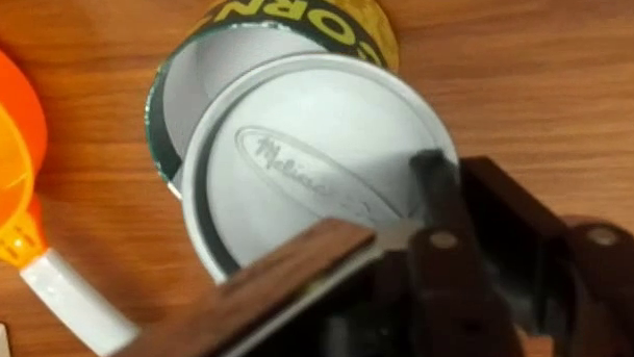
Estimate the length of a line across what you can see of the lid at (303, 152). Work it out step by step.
Physical size ≈ 6.1 cm
Opposite edges: (181, 190), (433, 112)
Apparent size = √((433 − 181)² + (190 − 112)²) = 264 px
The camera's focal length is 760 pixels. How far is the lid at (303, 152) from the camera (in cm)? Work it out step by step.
Depth = focal length × physical size / apparent size = 760 × 6.1 / 264 = 17.6 cm
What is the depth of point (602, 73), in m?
0.23
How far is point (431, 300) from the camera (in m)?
0.10
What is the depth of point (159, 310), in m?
0.31
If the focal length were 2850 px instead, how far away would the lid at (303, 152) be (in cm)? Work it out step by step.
Depth = focal length × physical size / apparent size = 2850 × 6.1 / 264 = 65.9 cm
